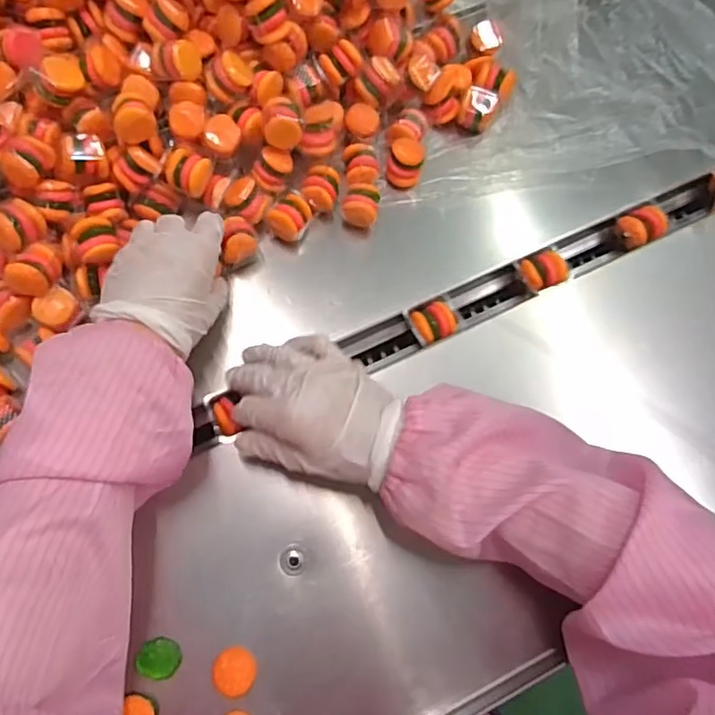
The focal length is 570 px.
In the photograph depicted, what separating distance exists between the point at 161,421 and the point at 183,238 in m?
0.132

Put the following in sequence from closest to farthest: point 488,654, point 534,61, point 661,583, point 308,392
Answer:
point 661,583
point 308,392
point 488,654
point 534,61

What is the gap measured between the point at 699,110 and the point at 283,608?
21.37 inches

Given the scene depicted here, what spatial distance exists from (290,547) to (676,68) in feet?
1.770

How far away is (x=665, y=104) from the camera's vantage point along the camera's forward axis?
53.2 cm

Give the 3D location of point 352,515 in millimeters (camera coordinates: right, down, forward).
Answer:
(-5, 114, 411)

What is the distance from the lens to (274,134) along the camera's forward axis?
44.0cm

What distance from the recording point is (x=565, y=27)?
0.523 meters

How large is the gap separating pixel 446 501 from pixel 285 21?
0.378 metres

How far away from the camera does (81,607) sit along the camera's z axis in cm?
28.7

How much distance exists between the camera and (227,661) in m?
0.366

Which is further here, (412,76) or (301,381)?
(412,76)

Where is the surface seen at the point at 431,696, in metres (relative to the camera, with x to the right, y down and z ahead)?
(0.049, 0.227, 0.388)

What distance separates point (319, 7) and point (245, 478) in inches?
14.82

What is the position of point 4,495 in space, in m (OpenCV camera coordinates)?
(-0.183, 0.071, 0.285)

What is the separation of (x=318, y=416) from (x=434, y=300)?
16.7 cm

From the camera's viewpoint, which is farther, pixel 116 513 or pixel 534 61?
pixel 534 61

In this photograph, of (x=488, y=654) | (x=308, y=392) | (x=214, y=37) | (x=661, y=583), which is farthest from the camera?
(x=214, y=37)

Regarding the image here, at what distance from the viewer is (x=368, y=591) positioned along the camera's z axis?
402mm

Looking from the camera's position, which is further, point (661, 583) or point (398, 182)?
point (398, 182)

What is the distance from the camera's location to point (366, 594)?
401mm

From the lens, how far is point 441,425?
1.147ft

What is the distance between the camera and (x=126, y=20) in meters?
0.442
